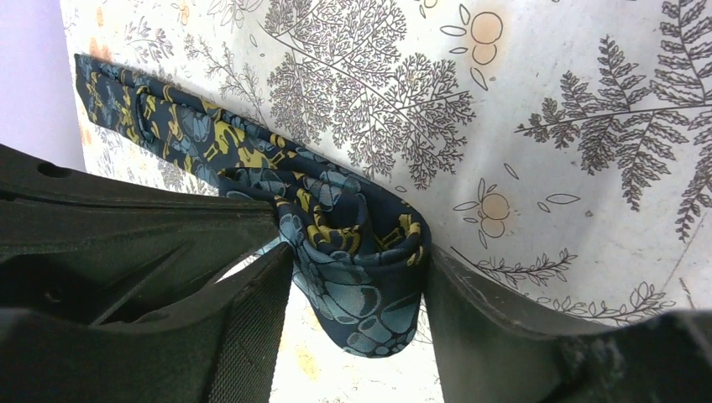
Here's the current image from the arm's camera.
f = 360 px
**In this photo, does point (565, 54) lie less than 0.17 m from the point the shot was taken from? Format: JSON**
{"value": true}

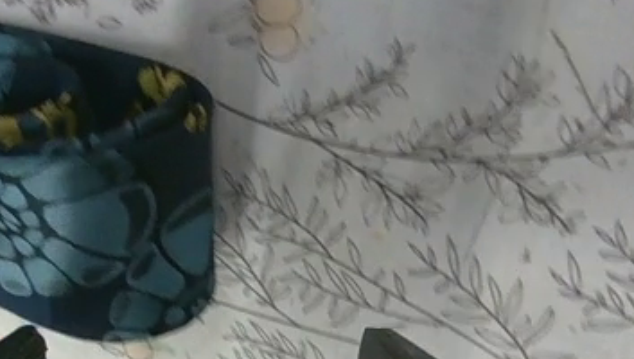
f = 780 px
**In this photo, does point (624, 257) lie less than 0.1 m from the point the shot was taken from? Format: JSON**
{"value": false}

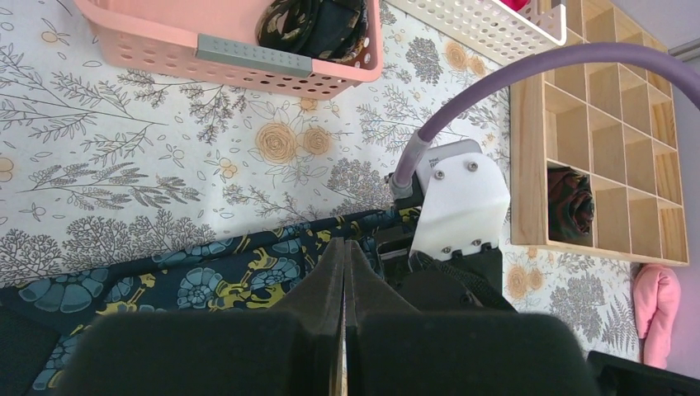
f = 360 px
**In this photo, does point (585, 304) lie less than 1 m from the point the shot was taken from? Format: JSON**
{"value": true}

